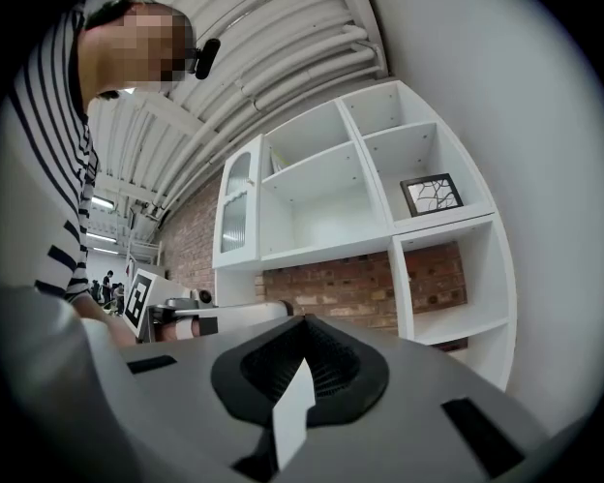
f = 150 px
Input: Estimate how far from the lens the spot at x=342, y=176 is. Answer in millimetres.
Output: About 570 millimetres.
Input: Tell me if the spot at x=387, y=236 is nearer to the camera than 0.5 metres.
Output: Yes.
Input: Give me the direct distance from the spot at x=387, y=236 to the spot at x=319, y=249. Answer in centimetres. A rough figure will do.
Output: About 17 centimetres apart.
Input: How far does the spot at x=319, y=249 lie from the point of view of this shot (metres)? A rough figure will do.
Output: 0.39 metres.
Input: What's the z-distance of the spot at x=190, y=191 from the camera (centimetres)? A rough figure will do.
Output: The spot at x=190, y=191 sits about 194 centimetres away.
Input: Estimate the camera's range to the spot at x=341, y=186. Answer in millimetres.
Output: Roughly 635 millimetres.
